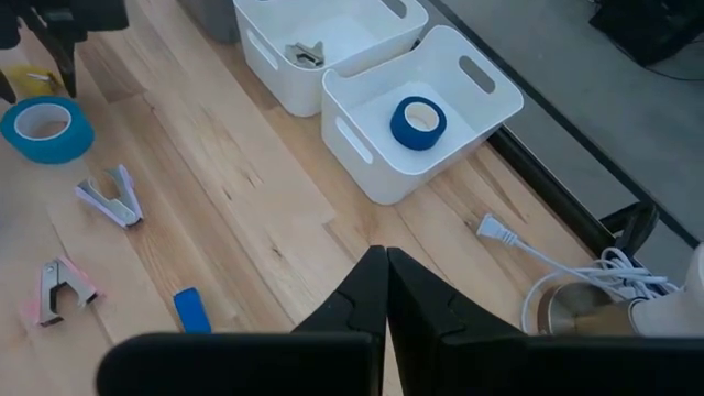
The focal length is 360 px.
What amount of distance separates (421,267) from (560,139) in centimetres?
192.4

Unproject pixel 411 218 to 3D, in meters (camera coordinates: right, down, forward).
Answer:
(0.063, 0.021, 0.386)

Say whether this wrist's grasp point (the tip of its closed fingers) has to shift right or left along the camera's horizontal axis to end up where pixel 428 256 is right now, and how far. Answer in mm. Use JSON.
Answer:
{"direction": "right", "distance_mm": 67}

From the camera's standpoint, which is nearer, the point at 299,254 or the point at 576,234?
the point at 299,254

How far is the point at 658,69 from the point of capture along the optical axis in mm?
2175

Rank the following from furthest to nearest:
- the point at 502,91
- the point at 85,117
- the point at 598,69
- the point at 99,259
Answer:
1. the point at 598,69
2. the point at 502,91
3. the point at 85,117
4. the point at 99,259

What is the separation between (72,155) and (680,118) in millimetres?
2717

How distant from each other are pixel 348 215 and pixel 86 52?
0.343 m

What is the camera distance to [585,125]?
1.798m

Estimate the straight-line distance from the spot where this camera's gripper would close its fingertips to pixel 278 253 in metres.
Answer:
0.245

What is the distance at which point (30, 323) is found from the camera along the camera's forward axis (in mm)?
273

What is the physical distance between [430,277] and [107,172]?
1.189ft

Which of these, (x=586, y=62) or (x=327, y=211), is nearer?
(x=327, y=211)

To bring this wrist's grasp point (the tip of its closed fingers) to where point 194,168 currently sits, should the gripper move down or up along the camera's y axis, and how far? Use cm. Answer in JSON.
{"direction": "up", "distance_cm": 4.9}

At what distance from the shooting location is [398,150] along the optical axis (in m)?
0.418

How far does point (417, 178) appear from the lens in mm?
333

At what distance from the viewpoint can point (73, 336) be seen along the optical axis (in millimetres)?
274

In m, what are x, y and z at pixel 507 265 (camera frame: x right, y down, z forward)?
(0.166, 0.072, 0.384)

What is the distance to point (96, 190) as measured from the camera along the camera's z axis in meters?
0.327

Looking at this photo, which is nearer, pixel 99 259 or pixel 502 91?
pixel 99 259

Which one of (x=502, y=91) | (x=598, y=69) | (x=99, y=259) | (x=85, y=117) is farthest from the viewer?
(x=598, y=69)

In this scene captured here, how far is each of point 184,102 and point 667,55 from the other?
9.241 feet

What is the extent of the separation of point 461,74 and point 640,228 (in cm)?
26.6

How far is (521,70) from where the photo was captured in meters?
1.898

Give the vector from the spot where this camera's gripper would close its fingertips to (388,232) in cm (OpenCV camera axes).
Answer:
(2.6, 1.6, 26.3)

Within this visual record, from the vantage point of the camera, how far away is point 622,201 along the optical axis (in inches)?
63.21

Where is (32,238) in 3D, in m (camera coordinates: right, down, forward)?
(-0.270, 0.033, 0.299)
